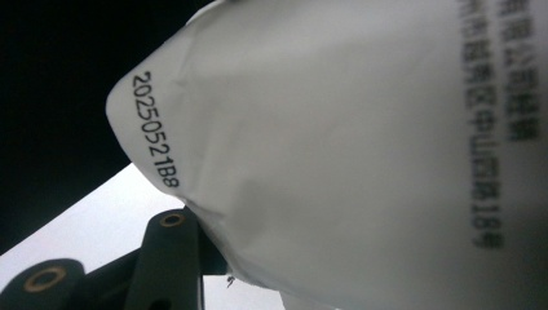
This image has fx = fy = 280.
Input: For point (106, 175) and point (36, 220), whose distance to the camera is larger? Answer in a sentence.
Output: Between point (106, 175) and point (36, 220), the one lying at greater depth is point (106, 175).
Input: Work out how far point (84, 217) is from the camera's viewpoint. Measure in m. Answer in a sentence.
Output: The depth at point (84, 217) is 0.312m.
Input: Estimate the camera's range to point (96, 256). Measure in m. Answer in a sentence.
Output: The picture puts point (96, 256) at a depth of 0.258m.
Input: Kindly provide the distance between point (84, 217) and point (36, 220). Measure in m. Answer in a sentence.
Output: A string stretched from point (84, 217) to point (36, 220) would measure 0.065m.
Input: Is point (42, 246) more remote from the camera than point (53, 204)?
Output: no
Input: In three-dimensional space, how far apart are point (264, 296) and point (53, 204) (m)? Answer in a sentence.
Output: The actual distance between point (264, 296) and point (53, 204) is close to 0.305m.
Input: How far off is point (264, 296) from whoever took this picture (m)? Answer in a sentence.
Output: Relative to the camera, point (264, 296) sits at a depth of 0.194m.
